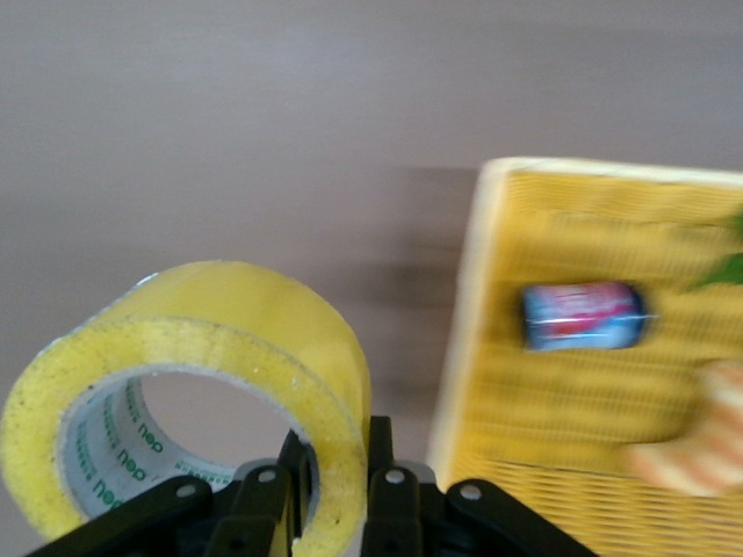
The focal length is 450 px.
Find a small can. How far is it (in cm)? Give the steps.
Location: (582, 315)
Edges: (524, 318), (647, 314)
Span in pixels = sqrt((647 - 524)^2 + (318 - 314)^2) = 123 px
True span ≈ 7.9 cm
Distance from the camera = focal length * true span / span in pixels = 450 * 7.9 / 123 = 28.9 cm
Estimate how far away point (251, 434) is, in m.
0.383
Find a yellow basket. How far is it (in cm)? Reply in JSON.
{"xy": [488, 347], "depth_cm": 34.8}
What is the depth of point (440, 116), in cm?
31.0
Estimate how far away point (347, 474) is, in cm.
12.5
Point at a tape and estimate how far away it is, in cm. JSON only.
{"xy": [232, 337], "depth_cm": 10.9}
